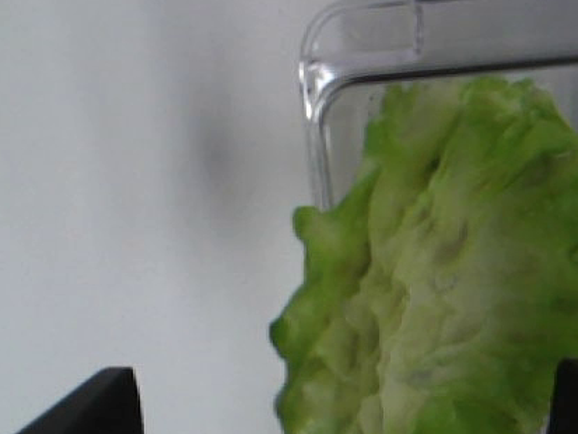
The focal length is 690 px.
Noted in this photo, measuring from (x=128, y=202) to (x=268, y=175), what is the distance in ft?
0.122

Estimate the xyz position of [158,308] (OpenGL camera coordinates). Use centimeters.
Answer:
(-3.5, -2.5, -18.9)

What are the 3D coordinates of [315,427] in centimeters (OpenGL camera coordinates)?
(0.4, -3.4, -11.0)

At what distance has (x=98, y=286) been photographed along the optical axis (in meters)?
0.190

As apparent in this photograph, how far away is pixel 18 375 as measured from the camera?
0.657 ft

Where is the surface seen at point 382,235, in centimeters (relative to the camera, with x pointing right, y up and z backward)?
(1.7, -0.3, -12.7)

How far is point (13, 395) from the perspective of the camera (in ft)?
0.664

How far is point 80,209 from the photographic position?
0.184 meters

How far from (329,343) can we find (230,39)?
0.084 metres

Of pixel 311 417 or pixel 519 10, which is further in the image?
pixel 519 10

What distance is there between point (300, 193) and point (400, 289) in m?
0.043

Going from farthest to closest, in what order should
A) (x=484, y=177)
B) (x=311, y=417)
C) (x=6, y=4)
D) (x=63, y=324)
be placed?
1. (x=63, y=324)
2. (x=6, y=4)
3. (x=484, y=177)
4. (x=311, y=417)

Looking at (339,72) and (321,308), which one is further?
(339,72)

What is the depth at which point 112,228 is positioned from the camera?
185 mm

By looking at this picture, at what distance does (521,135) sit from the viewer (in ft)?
0.487

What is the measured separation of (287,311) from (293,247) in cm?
7.2

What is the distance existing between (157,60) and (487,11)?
0.079 metres

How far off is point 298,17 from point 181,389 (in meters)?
0.105

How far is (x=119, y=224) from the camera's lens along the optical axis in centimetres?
18.4

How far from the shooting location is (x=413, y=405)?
6.68 inches

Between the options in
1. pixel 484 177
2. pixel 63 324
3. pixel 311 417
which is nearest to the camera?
pixel 311 417

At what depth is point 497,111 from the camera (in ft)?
0.438
